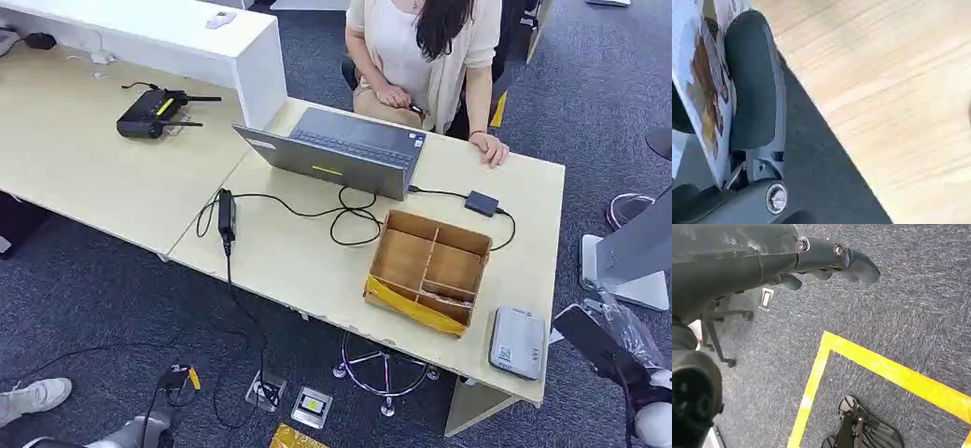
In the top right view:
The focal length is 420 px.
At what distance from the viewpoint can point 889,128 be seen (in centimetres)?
33.1

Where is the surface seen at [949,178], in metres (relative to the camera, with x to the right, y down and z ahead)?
(0.110, 0.059, 0.399)

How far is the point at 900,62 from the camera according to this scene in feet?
0.94

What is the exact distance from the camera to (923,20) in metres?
0.27

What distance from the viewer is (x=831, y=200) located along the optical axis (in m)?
1.75

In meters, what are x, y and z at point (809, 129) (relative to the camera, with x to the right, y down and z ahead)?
(-0.044, 0.058, 1.407)

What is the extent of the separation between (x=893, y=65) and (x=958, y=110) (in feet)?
0.26

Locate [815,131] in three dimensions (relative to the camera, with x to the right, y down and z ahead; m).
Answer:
(-0.025, 0.065, 1.425)

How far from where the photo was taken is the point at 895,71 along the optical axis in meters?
0.29

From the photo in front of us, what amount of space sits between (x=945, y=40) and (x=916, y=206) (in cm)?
19.3

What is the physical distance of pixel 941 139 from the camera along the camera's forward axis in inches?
14.05

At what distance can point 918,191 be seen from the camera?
0.40 metres

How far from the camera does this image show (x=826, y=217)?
6.041ft

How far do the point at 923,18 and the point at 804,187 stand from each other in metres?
1.42

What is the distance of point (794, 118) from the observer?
1355mm
